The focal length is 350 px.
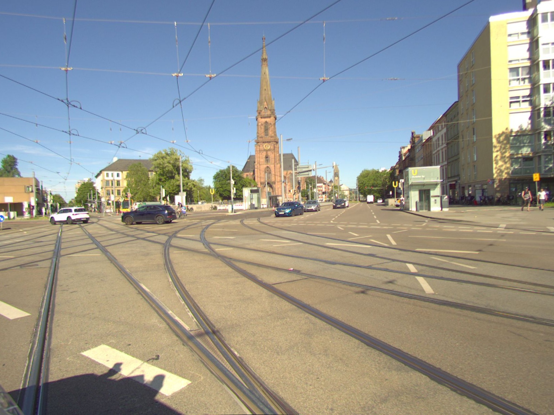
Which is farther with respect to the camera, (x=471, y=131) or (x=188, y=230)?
(x=471, y=131)

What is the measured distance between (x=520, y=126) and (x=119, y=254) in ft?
162

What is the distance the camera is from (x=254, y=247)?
1242 cm

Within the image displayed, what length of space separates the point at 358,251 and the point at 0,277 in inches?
376

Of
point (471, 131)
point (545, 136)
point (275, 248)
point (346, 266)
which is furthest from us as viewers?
point (471, 131)

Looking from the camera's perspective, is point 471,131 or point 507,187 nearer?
point 507,187

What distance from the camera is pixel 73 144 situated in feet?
67.0

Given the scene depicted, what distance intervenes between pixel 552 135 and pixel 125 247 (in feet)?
160

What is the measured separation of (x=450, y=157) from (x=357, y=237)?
2357 inches

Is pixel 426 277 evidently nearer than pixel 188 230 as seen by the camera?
Yes

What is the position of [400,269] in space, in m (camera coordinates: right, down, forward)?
(2.68, 1.33, 7.70)

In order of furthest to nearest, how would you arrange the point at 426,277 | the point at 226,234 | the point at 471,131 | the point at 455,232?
the point at 471,131, the point at 226,234, the point at 455,232, the point at 426,277

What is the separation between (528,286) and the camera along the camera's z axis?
6.16m

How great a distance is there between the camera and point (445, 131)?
225ft

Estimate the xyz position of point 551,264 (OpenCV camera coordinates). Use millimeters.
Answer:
(6032, 1214, 7998)

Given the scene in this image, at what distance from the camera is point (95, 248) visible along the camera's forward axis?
13.2 meters

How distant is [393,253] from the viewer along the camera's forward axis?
10.3 meters

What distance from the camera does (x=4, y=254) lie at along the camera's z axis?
40.8 ft

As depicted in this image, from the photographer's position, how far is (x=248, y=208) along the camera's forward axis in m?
65.6

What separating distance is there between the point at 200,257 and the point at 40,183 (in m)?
74.2

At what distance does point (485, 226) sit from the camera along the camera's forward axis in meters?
19.7

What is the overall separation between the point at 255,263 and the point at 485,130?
159 feet

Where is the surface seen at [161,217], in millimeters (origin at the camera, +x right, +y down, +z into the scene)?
(-9413, 793, 27595)
